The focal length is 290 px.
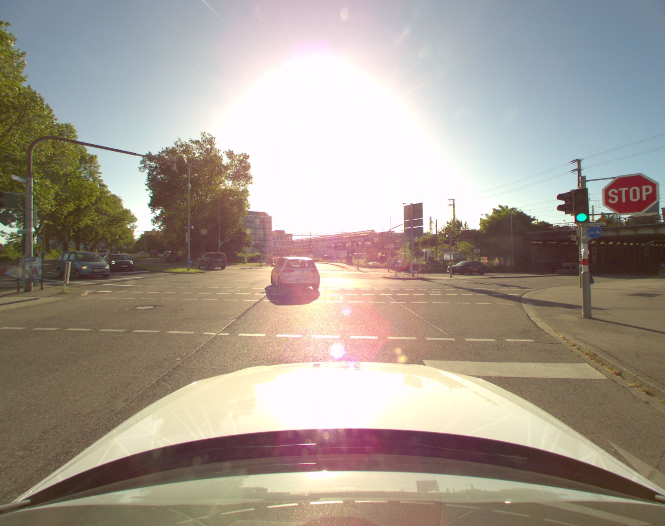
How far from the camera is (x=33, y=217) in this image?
11107 mm

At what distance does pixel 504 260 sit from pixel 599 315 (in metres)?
37.3

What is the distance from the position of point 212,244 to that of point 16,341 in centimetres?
4770

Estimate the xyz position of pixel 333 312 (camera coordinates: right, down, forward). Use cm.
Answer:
(3, 126, 769)

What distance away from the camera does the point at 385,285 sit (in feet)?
50.9

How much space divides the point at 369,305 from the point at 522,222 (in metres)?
44.7

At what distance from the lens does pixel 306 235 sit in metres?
50.9

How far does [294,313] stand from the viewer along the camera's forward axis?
297 inches

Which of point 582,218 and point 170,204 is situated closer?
point 582,218

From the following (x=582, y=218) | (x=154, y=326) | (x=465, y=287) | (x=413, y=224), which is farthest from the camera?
(x=413, y=224)

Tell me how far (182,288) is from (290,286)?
5.09 m

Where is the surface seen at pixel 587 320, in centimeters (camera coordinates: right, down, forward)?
(581, 129, 676)

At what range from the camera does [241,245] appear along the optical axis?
2066 inches

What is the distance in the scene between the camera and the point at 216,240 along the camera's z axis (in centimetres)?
5128

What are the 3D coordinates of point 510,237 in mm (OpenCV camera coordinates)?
(26987, -3781, 44431)

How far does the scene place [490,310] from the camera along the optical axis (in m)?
8.18

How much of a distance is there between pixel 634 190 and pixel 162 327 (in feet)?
35.2

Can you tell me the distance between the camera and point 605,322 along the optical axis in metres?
6.53

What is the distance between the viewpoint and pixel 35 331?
574 cm

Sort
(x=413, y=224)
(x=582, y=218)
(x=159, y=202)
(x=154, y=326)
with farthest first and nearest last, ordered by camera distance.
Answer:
(x=159, y=202), (x=413, y=224), (x=582, y=218), (x=154, y=326)

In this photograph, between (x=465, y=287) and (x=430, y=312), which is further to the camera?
(x=465, y=287)

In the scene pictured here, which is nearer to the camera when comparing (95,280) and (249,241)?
(95,280)

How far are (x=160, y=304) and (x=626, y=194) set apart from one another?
12257 mm
